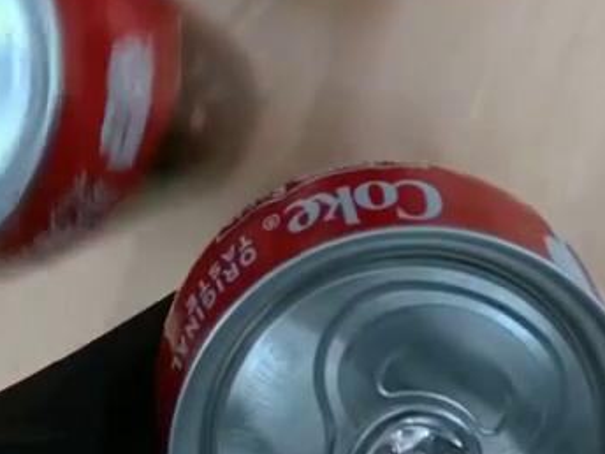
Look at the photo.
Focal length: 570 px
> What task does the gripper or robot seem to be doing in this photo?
Handling drink cans
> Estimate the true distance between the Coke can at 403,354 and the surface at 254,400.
about 1.9 centimeters
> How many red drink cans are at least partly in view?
Two
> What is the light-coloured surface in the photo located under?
The light-coloured surface is under the red cans.
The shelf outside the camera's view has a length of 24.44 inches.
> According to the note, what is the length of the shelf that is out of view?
The shelf is 24.44 inches long.
